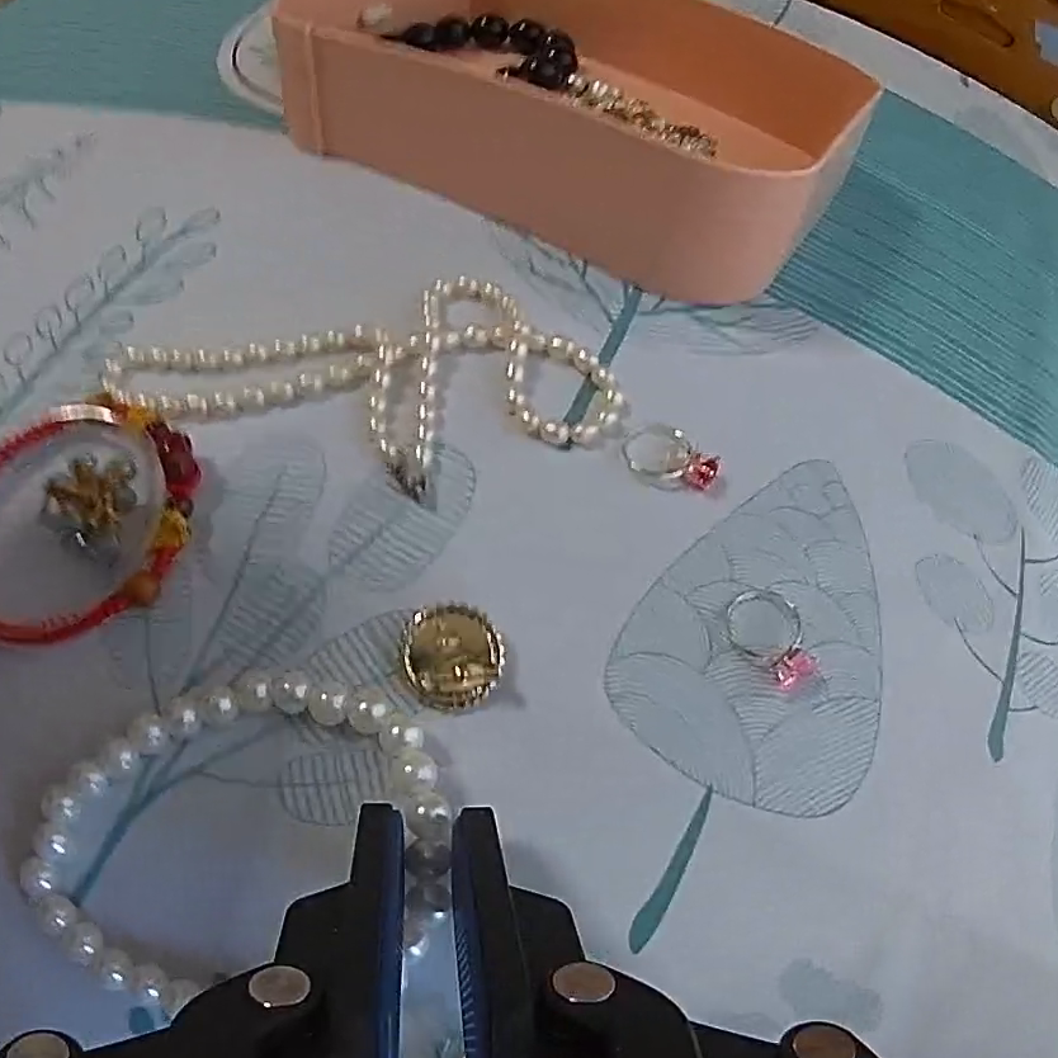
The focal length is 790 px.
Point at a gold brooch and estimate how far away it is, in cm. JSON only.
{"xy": [452, 651], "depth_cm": 18.0}
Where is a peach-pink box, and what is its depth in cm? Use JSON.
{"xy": [678, 222], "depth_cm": 19.8}
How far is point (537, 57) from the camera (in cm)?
27.3
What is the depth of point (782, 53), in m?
0.243
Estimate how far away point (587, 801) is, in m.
0.170
